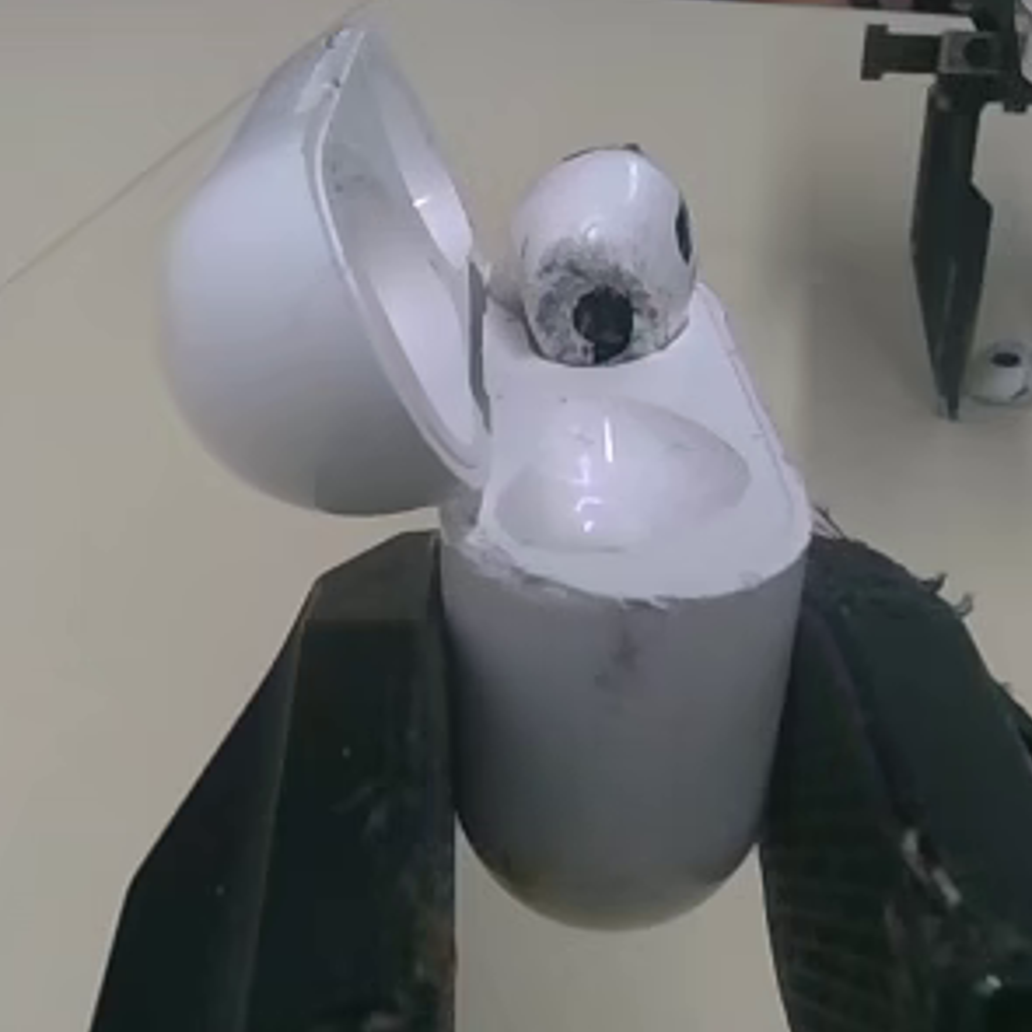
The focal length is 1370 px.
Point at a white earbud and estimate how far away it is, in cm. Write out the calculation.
Location: (603, 225)
Edges: (517, 264), (691, 248)
Apparent span = sqrt((691 - 517)^2 + (264 - 248)^2) = 175 px
True span: about 1.1 cm
Distance = focal length * true span / apparent span = 1370 * 1.1 / 175 = 8.6 cm
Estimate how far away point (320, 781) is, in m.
0.07
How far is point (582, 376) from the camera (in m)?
0.08
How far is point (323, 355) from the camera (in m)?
0.07
